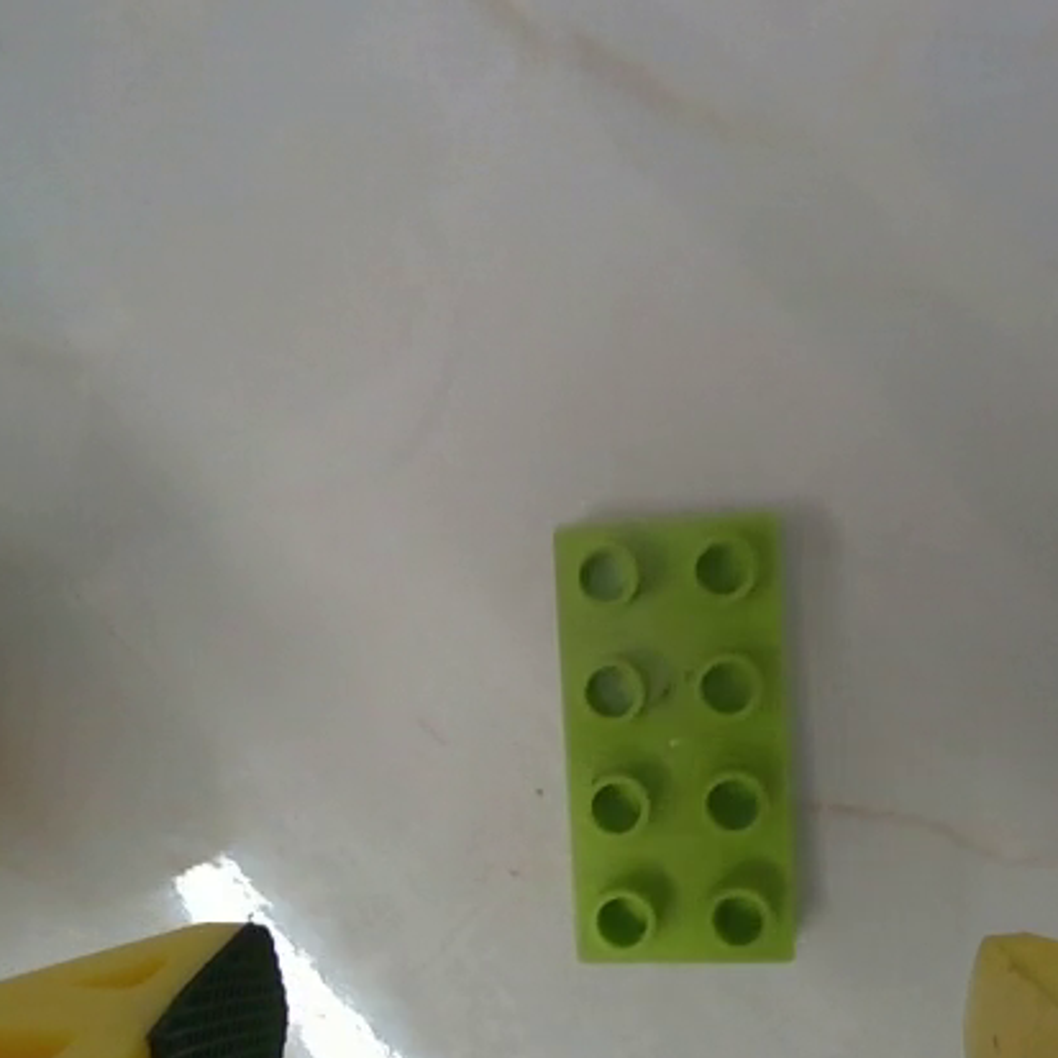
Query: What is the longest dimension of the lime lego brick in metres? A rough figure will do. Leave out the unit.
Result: 0.06
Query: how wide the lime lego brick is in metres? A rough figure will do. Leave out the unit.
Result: 0.03
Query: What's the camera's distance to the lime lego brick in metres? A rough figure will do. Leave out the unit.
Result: 0.14
